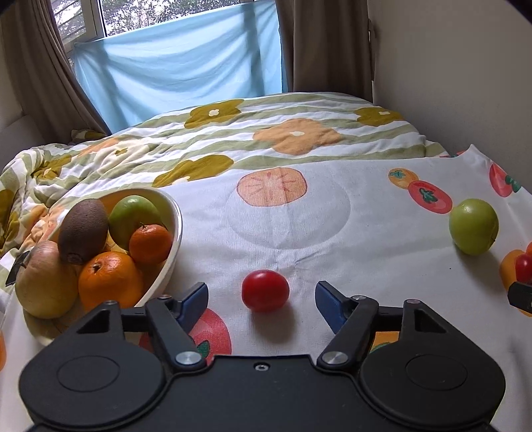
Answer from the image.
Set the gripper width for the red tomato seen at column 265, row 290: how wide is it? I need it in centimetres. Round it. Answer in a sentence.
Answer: Width-wise, the red tomato seen at column 265, row 290 comes in at 3 cm.
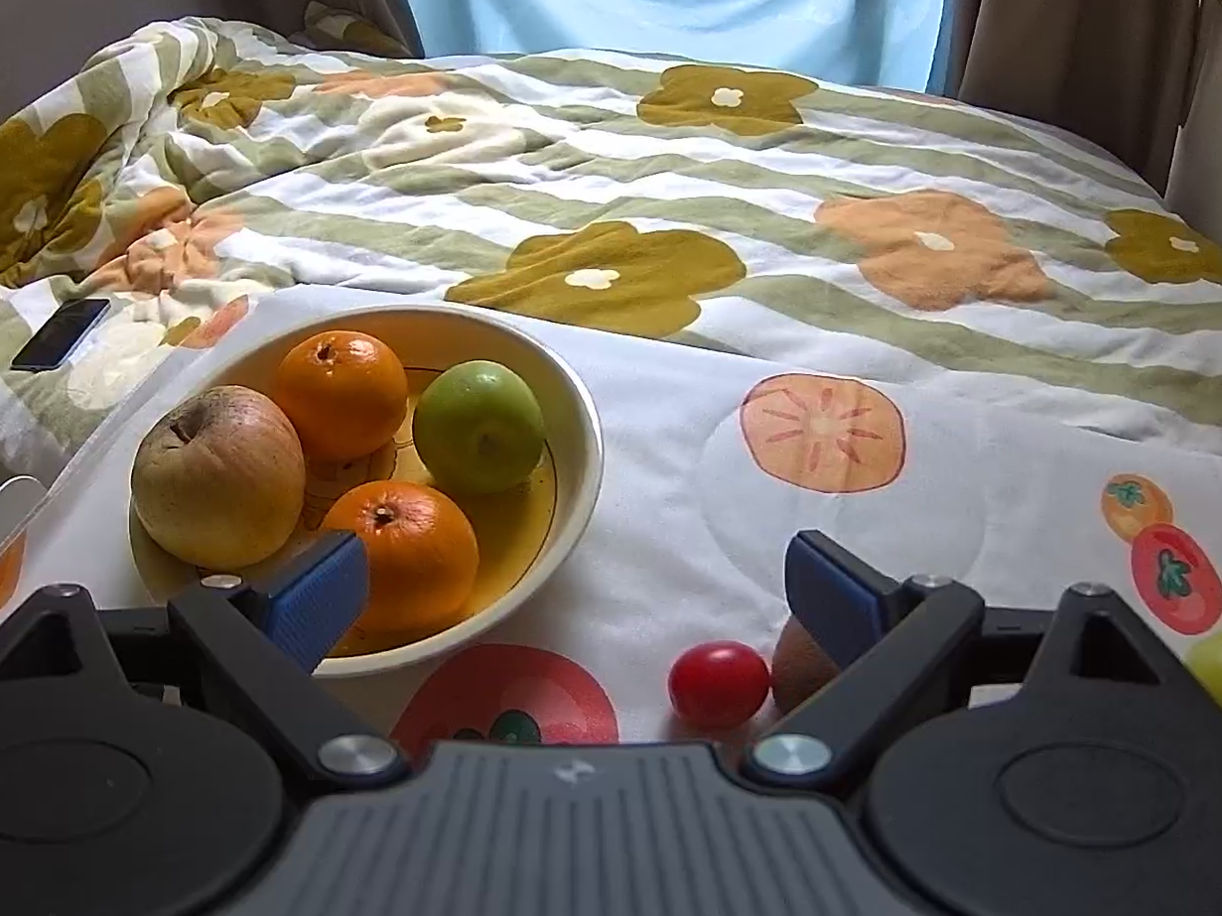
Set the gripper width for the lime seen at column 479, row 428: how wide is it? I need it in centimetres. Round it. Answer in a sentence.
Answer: Width-wise, the lime seen at column 479, row 428 comes in at 5 cm.
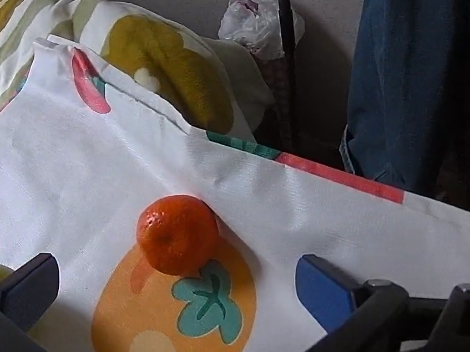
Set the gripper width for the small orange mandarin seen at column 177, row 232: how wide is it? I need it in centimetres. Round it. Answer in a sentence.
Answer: Width-wise, the small orange mandarin seen at column 177, row 232 comes in at 4 cm.
